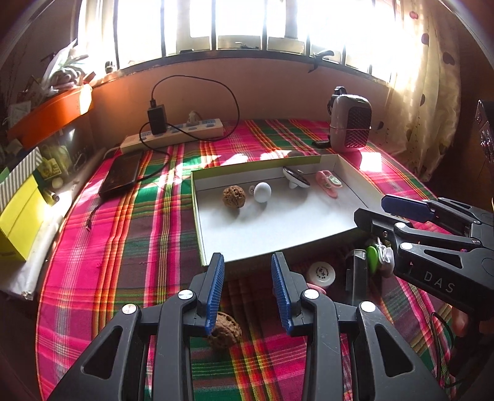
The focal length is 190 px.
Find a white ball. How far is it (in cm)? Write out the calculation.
Pixel: (263, 190)
Edge pixels: (262, 182), (262, 202)
Size in the image = 202 − 182 = 20 px
Physical size ≈ 2.6 cm
Distance from the camera = focal length × physical size ÷ size in the image = 190 × 2.6 ÷ 20 = 24.7 cm
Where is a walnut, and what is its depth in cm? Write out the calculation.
Pixel: (234, 195)
Edge pixels: (222, 196), (245, 196)
Size in the image = 245 − 222 = 23 px
Physical size ≈ 2.8 cm
Distance from the camera = focal length × physical size ÷ size in the image = 190 × 2.8 ÷ 23 = 23.1 cm
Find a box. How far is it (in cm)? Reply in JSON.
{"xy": [301, 221], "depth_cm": 22.7}
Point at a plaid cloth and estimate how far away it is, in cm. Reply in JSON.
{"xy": [138, 255], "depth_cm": 18.9}
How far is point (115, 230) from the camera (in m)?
0.214
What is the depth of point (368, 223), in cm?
13.2
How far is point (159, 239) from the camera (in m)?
0.205
